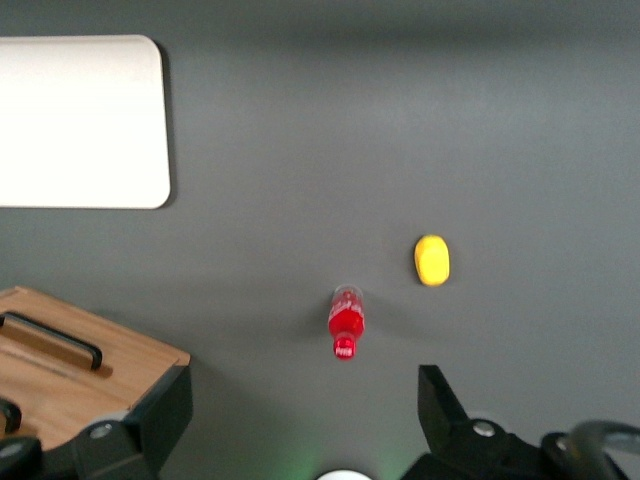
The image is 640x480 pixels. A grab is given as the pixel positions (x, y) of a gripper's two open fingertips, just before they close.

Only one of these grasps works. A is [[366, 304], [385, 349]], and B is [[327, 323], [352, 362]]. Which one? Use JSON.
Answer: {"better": "B", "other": "misses"}

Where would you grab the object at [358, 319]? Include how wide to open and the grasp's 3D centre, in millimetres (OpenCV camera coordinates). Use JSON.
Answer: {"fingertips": [[326, 334], [363, 335]], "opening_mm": 48, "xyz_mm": [26, 123, 500]}

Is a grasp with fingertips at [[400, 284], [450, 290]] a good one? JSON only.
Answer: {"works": false, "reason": "slips"}

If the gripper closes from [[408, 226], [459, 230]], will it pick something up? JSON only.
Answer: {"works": false, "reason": "slips"}

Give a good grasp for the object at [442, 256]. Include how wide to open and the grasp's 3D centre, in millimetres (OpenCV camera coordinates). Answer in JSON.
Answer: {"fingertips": [[408, 258], [450, 257]], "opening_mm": 68, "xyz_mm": [169, 29, 624]}

